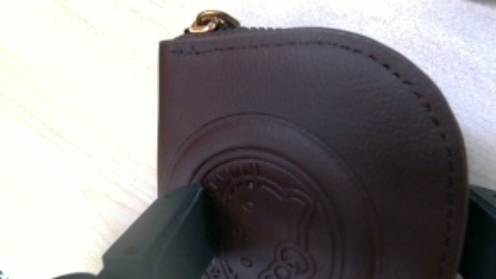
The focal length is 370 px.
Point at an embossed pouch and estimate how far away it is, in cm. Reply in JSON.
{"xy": [310, 127], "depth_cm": 7.2}
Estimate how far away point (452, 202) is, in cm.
6.5
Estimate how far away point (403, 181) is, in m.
0.067
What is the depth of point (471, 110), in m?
0.103
